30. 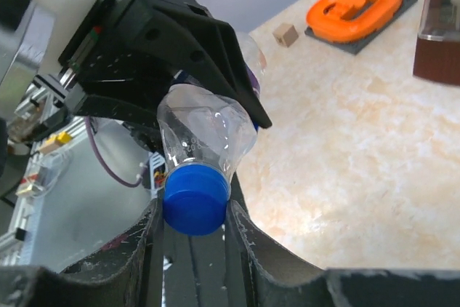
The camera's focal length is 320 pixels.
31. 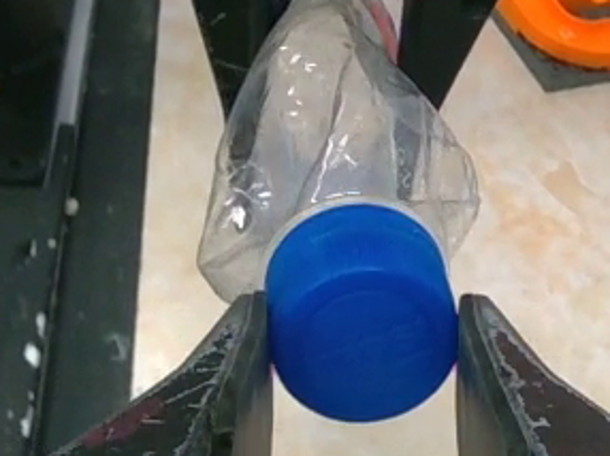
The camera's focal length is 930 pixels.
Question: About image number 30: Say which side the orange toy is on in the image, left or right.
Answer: right

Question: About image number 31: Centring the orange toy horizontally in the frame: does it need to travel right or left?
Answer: left

